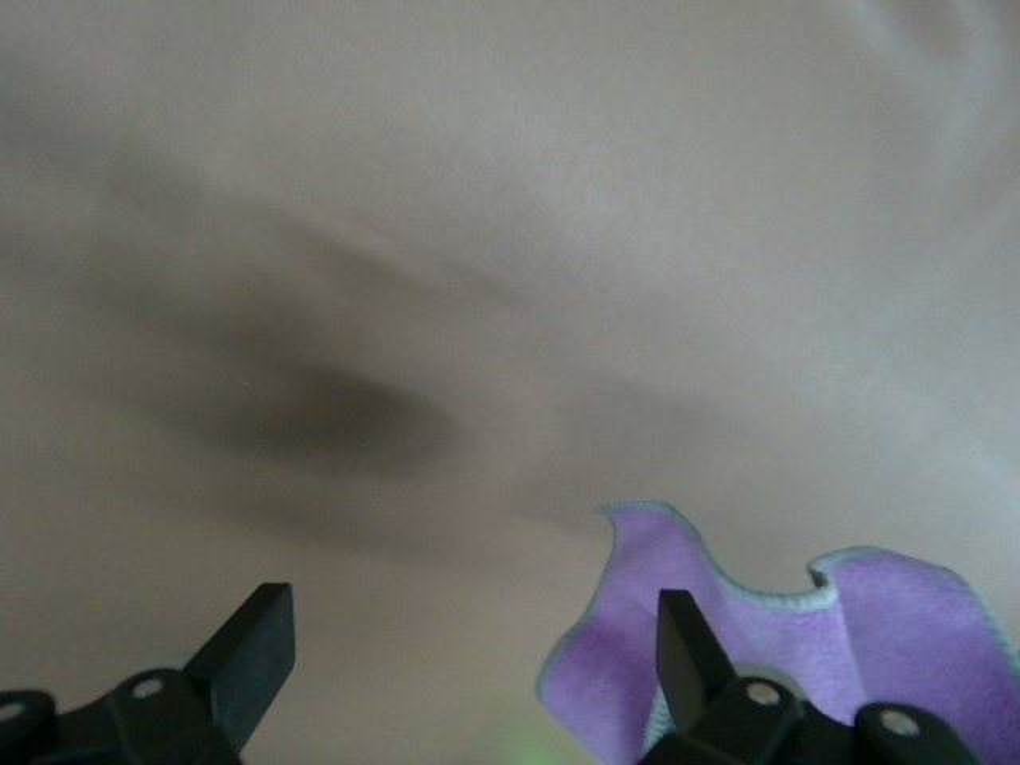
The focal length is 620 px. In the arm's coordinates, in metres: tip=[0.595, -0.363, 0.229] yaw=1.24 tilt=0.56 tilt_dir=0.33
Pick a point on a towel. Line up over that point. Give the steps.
Towel: pixel (890, 628)
Spot straight below the gripper: (350, 314)
Error right in the image: about 0.127 m
Error up in the image: about -0.028 m
Image right, in the arm's axes = (cos(yaw), sin(yaw)) = (cos(1.24), sin(1.24)) = (0.325, 0.946)
Image up, in the arm's axes = (-sin(yaw), cos(yaw)) = (-0.946, 0.325)
Move = error right * image right + error up * image up = 0.127 * (0.325, 0.946) + (-0.028) * (-0.946, 0.325) = (0.068, 0.111) m
Goal = tip + move = (0.595, -0.363) + (0.068, 0.111) = (0.663, -0.252) m
Length of the move = sqrt(0.068^2 + 0.111^2) = 0.130 m
Lined up before the move (within 0.02 m)? 0.130 >= 0.02, so no
